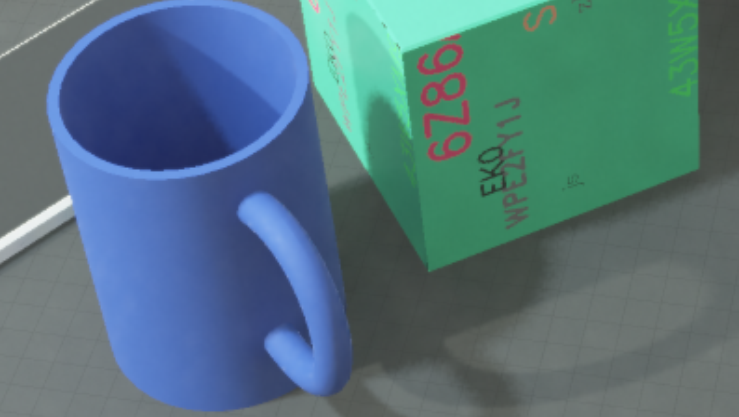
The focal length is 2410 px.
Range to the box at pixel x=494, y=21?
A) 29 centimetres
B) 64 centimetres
B
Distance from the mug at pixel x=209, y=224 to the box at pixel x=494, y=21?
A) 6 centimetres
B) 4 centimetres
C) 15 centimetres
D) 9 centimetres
D
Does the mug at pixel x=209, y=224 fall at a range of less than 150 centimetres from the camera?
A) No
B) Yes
B
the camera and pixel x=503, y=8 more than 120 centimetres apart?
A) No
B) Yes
A
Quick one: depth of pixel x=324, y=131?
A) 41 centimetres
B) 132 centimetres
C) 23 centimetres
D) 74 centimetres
D
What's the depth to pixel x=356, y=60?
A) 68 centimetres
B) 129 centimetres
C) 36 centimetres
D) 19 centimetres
A
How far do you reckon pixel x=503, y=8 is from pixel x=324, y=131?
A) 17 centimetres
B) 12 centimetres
B
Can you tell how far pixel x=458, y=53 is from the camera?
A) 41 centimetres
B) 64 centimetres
B
